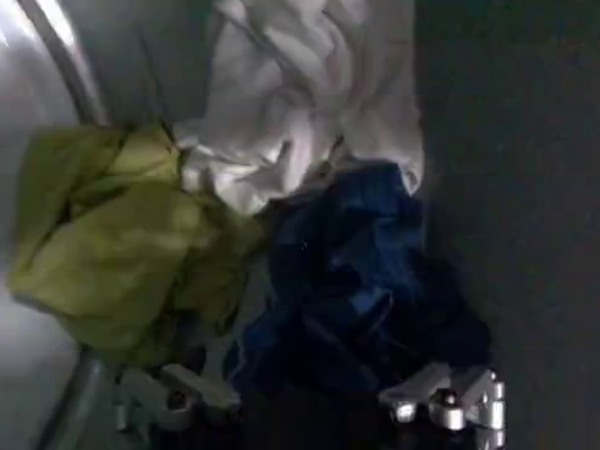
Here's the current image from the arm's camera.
Q1. how far away is the yellow-green garment at x=115, y=245 from the camera in this shot
A1. 36.8cm

Q2. Hey, which is nearer the camera, the spot at x=298, y=125 or the spot at x=192, y=267?
A2. the spot at x=298, y=125

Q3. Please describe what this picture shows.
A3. A dim view from above a gripper shows crumpled yellow-green, white and dark blue cloths bunched together on a dark surface, beside a shiny curved metal surface.

Q4. Check if the spot at x=367, y=50 is closer to camera than the spot at x=92, y=136. Yes or no?
A4. yes

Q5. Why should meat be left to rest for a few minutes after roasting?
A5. Resting helps the meat keep its juices when it is sliced.

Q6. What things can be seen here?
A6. There are three crumpled pieces of fabric in yellow-green, white and dark blue, a shiny curved metal surface on the left, and two gripper fingers at the bottom edge.

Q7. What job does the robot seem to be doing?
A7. It seems to be handling laundry, perhaps picking up or sorting crumpled cloth items.

Q8. Need depth of the spot at x=143, y=113 from the camera.
A8. 42.0cm

